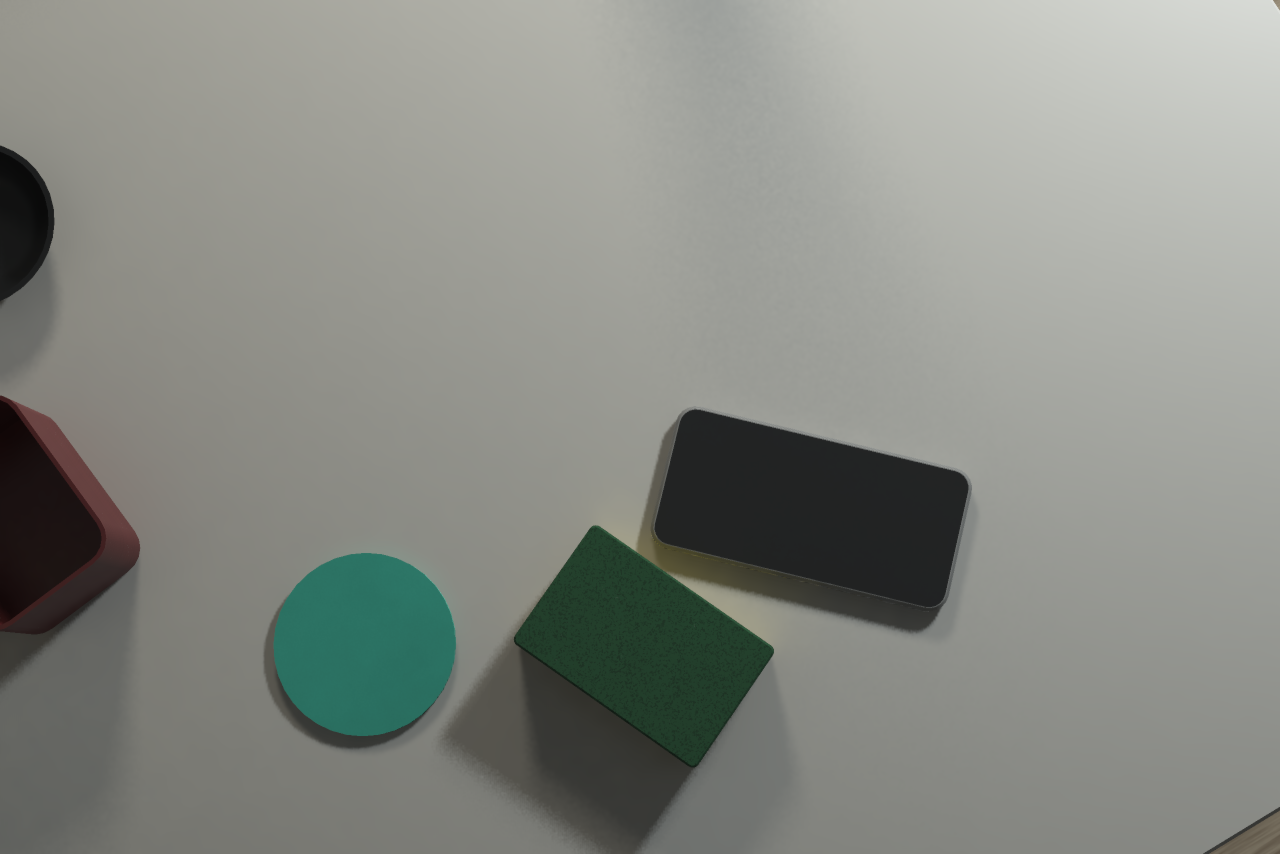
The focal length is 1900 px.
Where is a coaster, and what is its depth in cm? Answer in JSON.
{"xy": [364, 644], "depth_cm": 93.7}
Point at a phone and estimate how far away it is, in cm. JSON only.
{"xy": [811, 508], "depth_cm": 93.9}
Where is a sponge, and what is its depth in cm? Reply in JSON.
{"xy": [644, 646], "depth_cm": 90.8}
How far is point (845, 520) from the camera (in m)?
0.938
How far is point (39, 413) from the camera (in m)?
0.941
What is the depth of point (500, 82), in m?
0.981
